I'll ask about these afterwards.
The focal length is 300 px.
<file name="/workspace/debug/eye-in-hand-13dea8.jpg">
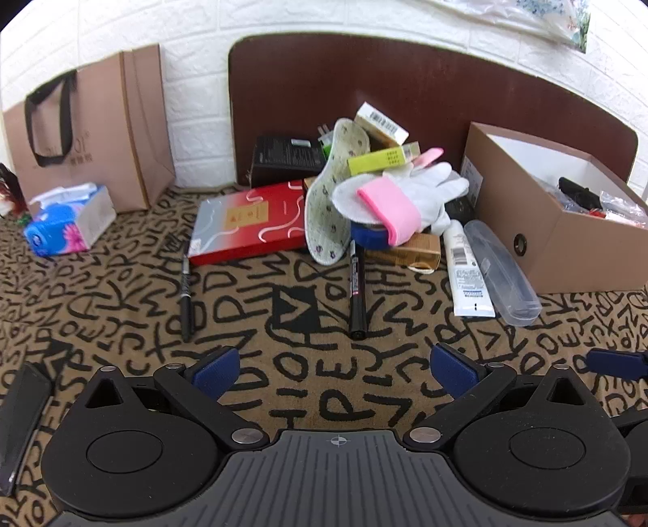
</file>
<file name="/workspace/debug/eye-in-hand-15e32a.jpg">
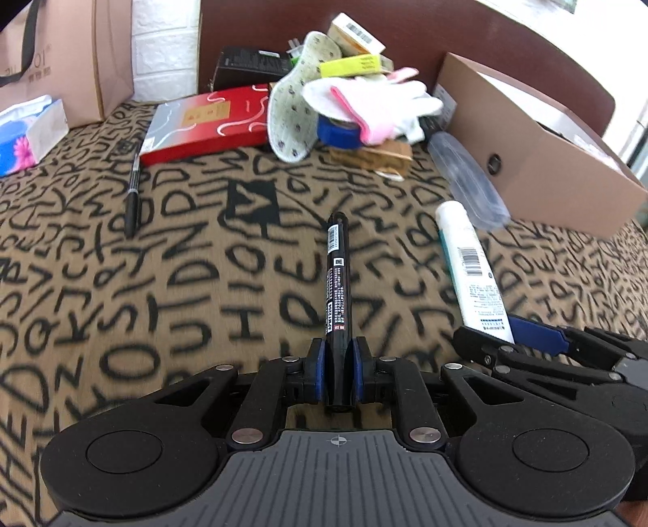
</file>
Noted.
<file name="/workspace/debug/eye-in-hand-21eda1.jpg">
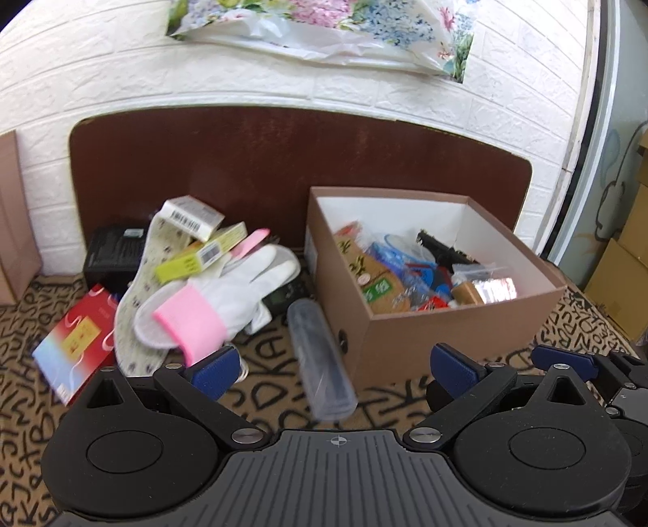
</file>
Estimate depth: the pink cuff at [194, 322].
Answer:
10.7 inches
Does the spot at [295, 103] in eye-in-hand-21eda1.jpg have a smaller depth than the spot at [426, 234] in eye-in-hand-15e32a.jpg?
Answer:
no
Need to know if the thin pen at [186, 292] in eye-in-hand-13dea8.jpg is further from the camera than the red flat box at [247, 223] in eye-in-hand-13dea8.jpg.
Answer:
no
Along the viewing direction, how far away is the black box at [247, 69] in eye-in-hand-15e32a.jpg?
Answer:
11.3 inches
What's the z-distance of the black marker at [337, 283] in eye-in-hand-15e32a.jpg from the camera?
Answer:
6.9 inches
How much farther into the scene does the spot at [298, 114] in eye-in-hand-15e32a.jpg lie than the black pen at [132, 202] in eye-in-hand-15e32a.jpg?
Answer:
3.2 inches
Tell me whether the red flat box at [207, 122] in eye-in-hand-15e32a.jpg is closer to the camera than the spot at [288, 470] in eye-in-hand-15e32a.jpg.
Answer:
no
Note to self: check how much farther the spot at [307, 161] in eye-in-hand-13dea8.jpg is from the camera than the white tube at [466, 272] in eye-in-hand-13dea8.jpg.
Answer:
3.1 inches
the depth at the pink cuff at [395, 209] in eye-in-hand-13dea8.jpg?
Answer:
11.7 inches
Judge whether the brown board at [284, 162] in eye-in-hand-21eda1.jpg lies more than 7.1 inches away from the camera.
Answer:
yes
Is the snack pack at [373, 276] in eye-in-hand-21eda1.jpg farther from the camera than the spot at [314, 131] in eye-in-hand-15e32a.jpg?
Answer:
yes
